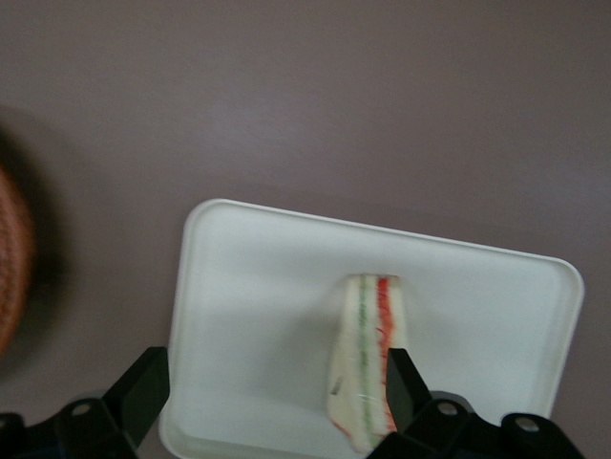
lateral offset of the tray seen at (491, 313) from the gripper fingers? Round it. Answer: Right by 0.19 m.
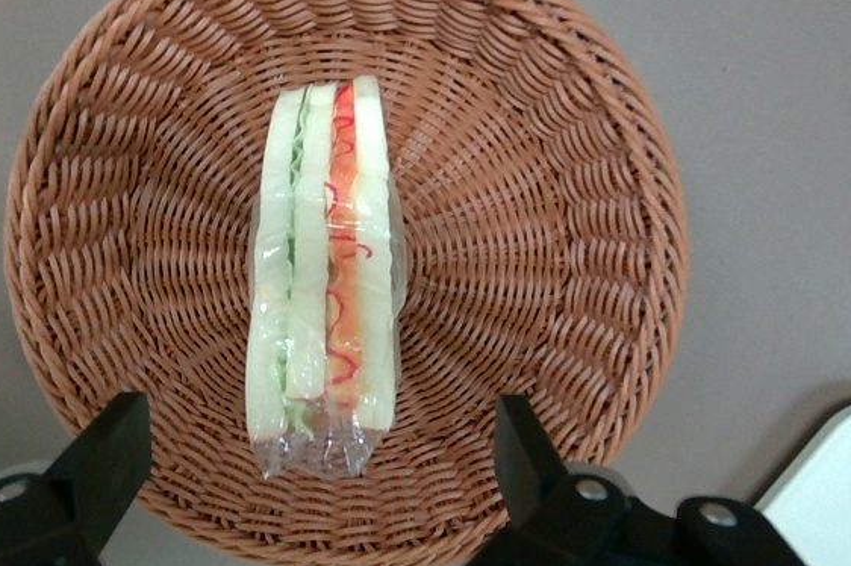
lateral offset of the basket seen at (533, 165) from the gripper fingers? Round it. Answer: Right by 0.09 m.
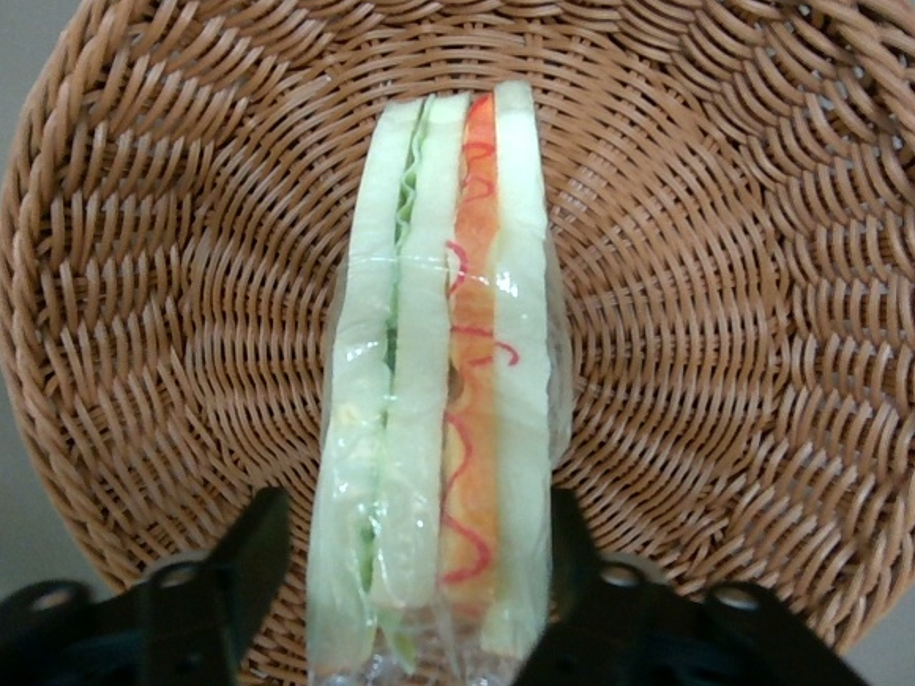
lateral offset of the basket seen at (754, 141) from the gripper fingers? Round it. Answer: Right by 0.10 m.
